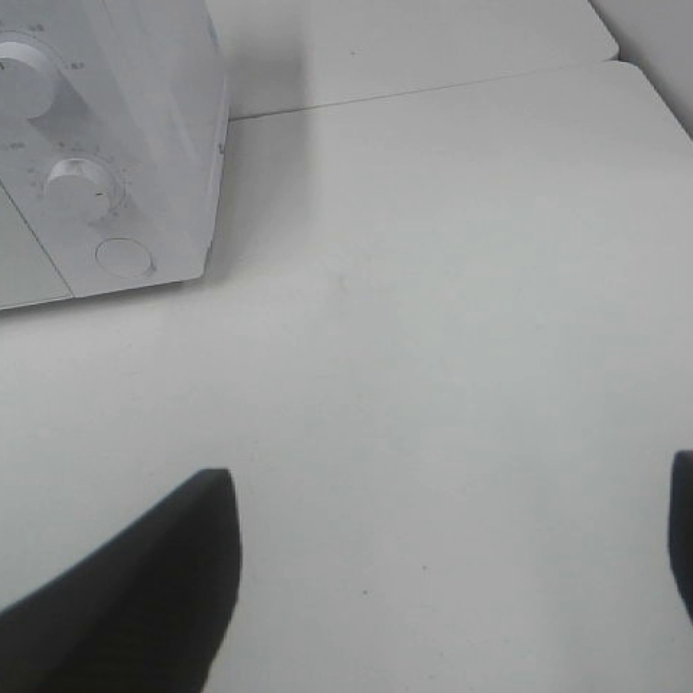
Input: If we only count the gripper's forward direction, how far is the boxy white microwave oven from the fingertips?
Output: ~34.0 centimeters
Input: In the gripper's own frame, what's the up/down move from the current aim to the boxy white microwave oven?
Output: up 4.5 centimeters
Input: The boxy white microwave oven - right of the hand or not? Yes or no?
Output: no
